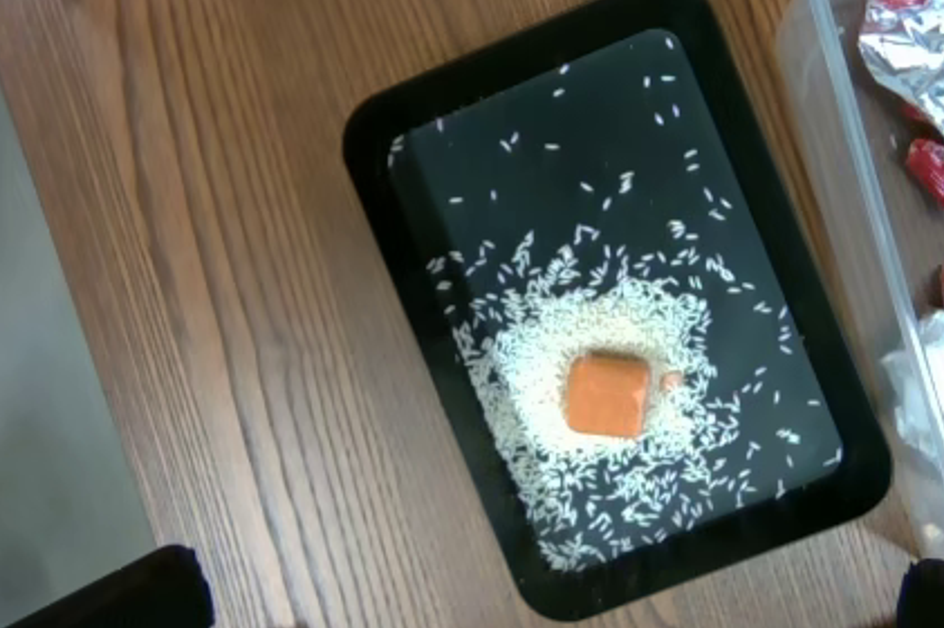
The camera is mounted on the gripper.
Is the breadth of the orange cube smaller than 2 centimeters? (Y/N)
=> N
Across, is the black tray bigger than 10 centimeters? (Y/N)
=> Y
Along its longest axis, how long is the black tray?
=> Approximately 29.0 centimeters
